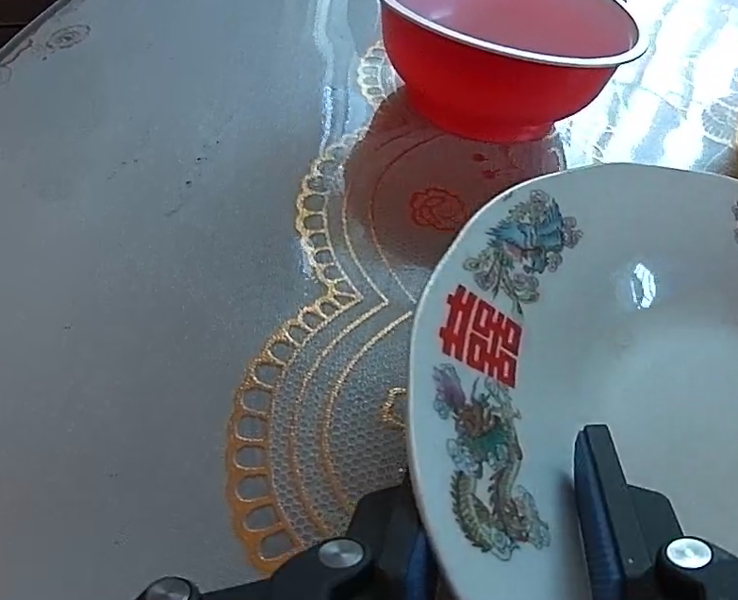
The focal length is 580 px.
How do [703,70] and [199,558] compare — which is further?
[703,70]

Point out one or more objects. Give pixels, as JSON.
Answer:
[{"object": "red bowl", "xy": [506, 45]}]

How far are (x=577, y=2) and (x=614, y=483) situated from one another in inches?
8.80

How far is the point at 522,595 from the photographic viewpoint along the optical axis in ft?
0.28

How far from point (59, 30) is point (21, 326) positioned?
0.654 ft

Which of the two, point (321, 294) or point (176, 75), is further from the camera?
point (176, 75)

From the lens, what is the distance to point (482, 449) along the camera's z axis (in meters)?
0.11

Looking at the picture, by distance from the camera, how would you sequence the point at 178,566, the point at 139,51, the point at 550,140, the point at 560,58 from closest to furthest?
the point at 178,566
the point at 560,58
the point at 550,140
the point at 139,51

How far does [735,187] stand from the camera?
16.6 cm

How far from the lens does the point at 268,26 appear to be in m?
0.27

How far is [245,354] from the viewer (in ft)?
0.52

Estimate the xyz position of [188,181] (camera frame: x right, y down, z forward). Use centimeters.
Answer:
(-6.6, -4.1, 19.7)

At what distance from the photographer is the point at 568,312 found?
14.3cm

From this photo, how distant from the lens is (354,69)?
0.25 meters

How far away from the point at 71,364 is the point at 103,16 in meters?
0.22

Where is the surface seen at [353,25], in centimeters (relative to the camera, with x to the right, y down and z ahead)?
(-1.4, -14.1, 27.7)

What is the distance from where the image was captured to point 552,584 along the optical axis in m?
0.09

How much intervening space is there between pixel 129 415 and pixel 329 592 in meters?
0.09
